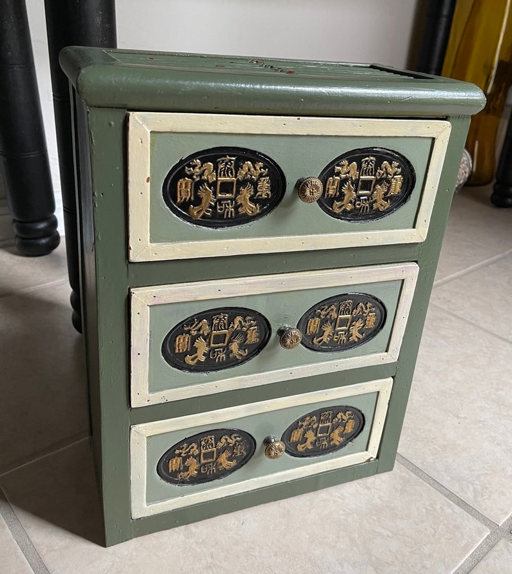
In reality, between the black oval medallion at (224, 187) and the wooden drawer at (264, 174), the bigger object is the wooden drawer.
In reality, the vintage chest is 0.355m wide.
The black oval medallion at (224, 187) appears at a camera distance of 0.807m.
